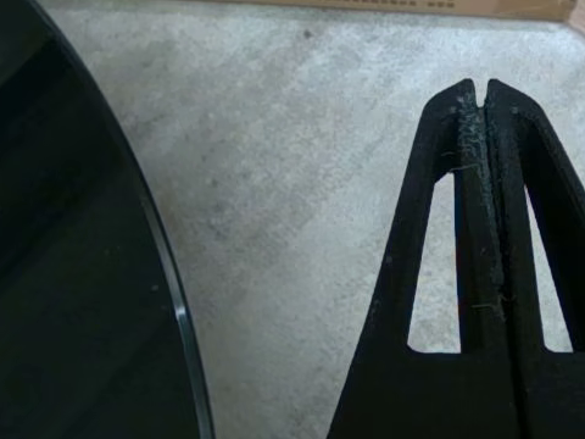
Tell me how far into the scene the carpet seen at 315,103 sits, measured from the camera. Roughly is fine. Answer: 0.86 m
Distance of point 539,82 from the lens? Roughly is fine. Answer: 0.82 m
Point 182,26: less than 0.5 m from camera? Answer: No
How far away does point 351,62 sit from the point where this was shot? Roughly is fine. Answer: 0.87 m
